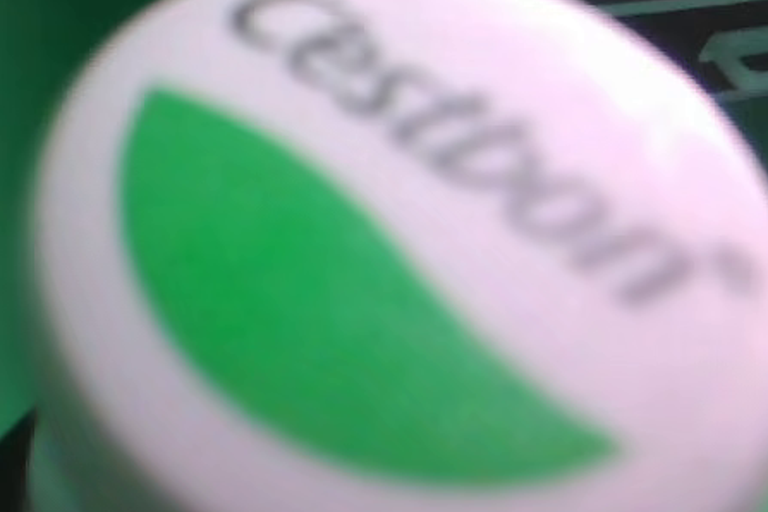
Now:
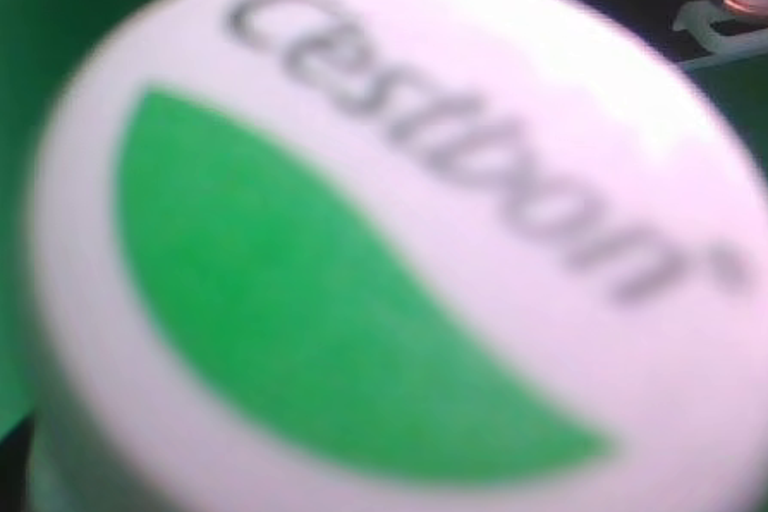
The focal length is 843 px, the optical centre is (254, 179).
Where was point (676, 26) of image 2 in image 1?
[702, 56]
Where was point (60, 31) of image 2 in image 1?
[60, 18]
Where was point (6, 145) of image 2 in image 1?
out of view
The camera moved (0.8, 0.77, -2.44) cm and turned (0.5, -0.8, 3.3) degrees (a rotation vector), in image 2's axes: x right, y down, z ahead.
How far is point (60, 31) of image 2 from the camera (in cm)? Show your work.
Match in image 1: (60, 18)
Lens distortion: small
Corrected for the turn = (60, 18) rotated by (-0.5, 0.8, -3.3) degrees = (64, 37)
Disparity in y = 37 - 31 = 6 px, too small to triangulate
Estimated depth ≈ 56.0 cm
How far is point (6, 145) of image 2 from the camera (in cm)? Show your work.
Match in image 1: out of view, so can't triangulate
Estimated depth ≈ 50.7 cm
